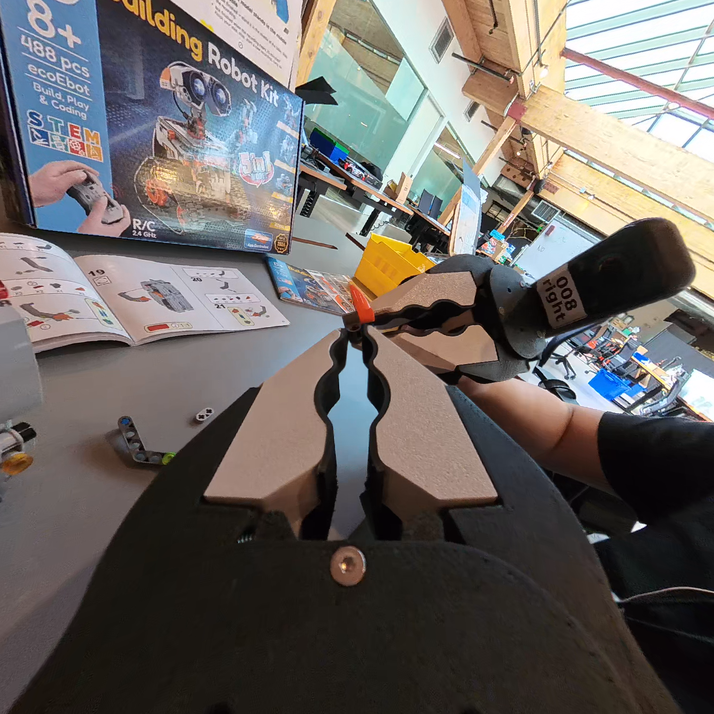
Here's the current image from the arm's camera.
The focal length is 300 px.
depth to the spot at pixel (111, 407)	20.6cm.
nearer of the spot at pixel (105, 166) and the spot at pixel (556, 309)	The spot at pixel (556, 309).
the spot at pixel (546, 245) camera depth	344.3cm.
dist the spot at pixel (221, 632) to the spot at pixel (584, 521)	131.3cm.
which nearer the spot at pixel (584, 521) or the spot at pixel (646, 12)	The spot at pixel (584, 521).
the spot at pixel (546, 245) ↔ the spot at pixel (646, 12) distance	426.6cm.
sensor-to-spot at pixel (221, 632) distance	4.3cm.
